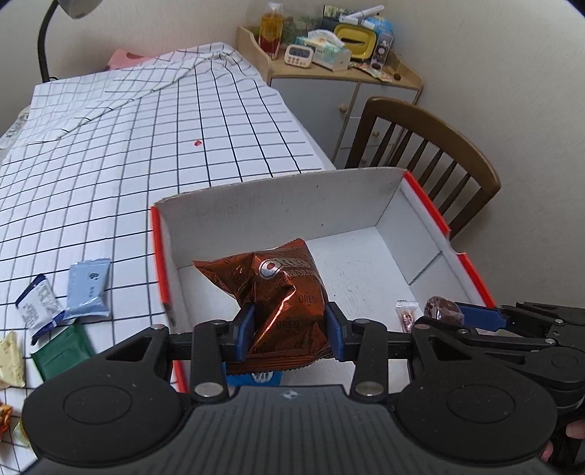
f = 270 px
What depth would a depth sensor at the camera report for the point at [232, 145] (cm)? Digits only.
Answer: 44.9
Is the point at [202, 119] farther from the camera than the point at [435, 198]? Answer yes or no.
Answer: No.
Which one is closer up, the point at [312, 22] or the point at [408, 311]?
Answer: point at [408, 311]
Compare the point at [432, 288] with the point at [489, 130]: which one is closer to the camera?
Answer: point at [432, 288]
Can you measure the point at [435, 198] to the point at [202, 119] (cm)? Digits only.
Answer: 74.8
From the point at [489, 130], how far is the point at [232, 145] (cm)? Digits only.
Answer: 78.5
How far do you reckon the point at [432, 288] is from the point at [408, 311] (cm)? Digits only.
Answer: 4.2
